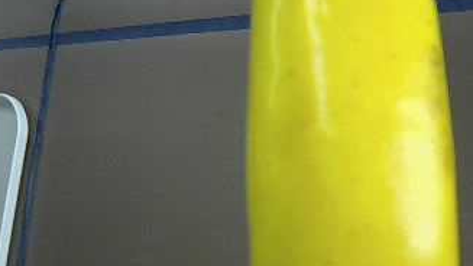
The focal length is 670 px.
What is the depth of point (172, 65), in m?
0.479
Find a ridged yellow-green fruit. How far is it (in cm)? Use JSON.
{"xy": [353, 204], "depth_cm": 11.0}
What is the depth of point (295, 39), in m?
0.124
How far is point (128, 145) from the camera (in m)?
0.489
